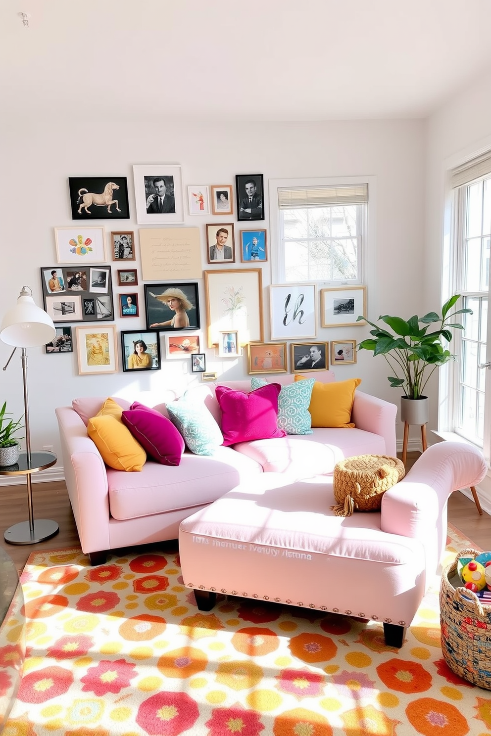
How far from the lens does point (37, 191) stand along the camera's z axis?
4.18 m

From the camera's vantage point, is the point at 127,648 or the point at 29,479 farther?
the point at 29,479

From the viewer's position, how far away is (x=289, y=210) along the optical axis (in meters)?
4.58

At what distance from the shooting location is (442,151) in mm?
4273

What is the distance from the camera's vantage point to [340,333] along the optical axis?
471 cm

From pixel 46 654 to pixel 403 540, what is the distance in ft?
4.85

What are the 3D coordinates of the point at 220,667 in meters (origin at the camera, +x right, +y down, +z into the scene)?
(-0.10, 1.13, 2.17)

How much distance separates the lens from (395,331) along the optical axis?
419 centimetres

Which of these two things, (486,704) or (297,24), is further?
(297,24)

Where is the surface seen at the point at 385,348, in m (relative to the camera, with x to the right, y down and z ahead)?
(0.97, -0.13, 4.00)

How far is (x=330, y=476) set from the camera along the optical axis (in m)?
3.42

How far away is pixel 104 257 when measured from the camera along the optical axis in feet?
14.1

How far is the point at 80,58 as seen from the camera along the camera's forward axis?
3.08 meters

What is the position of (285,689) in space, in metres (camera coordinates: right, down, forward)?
(0.14, 1.14, 2.04)

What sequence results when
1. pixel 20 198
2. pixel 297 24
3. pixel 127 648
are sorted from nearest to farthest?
1. pixel 127 648
2. pixel 297 24
3. pixel 20 198

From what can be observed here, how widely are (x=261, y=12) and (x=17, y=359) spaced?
2.89 meters

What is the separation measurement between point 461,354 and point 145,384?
7.85ft

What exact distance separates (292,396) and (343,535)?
1.75 meters

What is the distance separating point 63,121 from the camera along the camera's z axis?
13.6ft

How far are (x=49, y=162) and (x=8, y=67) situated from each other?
3.33ft

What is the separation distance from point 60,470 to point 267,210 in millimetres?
2600

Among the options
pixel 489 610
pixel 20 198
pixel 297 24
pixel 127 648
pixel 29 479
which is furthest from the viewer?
pixel 20 198

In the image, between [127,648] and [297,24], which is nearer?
[127,648]
